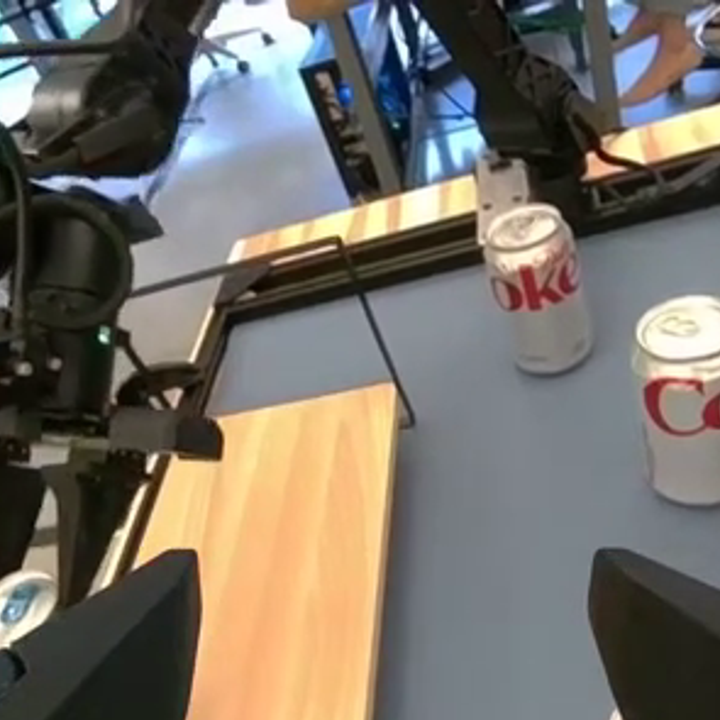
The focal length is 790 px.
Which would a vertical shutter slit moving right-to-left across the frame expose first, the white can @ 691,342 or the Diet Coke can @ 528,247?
the white can

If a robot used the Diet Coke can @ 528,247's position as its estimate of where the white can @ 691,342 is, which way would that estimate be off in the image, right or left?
left

